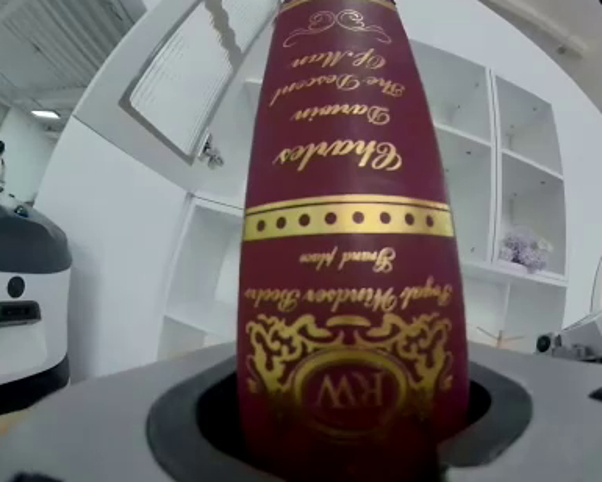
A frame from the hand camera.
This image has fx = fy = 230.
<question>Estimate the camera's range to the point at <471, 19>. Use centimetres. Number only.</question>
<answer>78.9</answer>
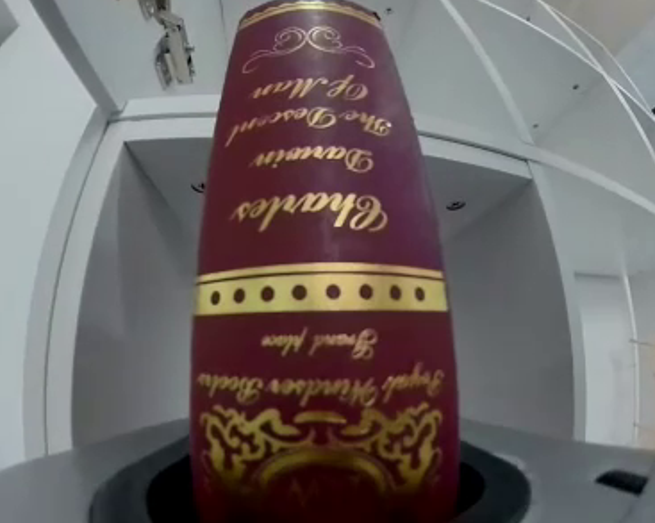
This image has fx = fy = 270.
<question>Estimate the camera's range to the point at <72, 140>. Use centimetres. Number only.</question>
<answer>29.8</answer>
